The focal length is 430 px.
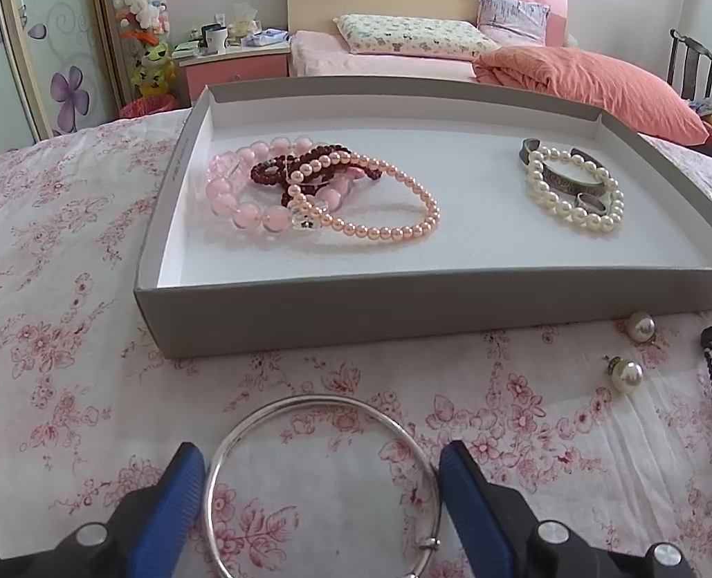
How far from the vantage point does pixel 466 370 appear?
0.146 m

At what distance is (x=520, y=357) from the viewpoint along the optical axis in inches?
5.96

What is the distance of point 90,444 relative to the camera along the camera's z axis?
11.3 cm

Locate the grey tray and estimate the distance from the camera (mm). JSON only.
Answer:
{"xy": [435, 308], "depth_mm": 141}

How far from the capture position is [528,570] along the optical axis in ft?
0.204

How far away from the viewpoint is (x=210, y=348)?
13.8 cm

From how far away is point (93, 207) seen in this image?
21.3 cm

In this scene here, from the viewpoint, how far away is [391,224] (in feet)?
0.663

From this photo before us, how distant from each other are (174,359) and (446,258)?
12.1cm

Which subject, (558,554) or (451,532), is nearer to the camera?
(558,554)

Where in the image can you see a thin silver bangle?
(325, 509)

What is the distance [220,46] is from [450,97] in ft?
5.591

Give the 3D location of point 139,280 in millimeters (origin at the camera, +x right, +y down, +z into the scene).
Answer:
(-66, -4, 119)

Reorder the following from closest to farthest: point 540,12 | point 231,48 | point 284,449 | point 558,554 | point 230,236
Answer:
point 558,554
point 284,449
point 230,236
point 231,48
point 540,12

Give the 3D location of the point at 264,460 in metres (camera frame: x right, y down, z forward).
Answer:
(-0.027, 0.051, 0.118)

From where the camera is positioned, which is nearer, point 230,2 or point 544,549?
point 544,549

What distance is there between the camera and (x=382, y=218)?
20.5 cm

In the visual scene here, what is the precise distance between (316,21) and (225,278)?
2.034 meters

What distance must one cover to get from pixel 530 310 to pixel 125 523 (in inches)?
5.73
